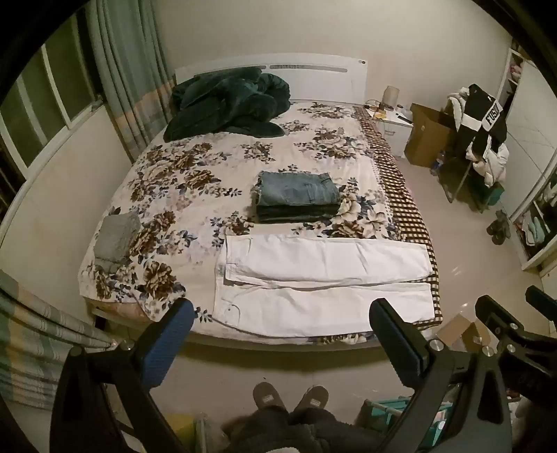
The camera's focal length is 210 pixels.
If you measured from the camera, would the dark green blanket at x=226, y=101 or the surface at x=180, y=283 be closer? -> the surface at x=180, y=283
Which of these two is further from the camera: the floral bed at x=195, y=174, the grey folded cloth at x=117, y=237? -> the floral bed
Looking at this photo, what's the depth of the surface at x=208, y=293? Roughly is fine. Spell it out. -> seventy-three centimetres
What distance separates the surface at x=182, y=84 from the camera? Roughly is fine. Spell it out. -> one hundred forty-eight centimetres
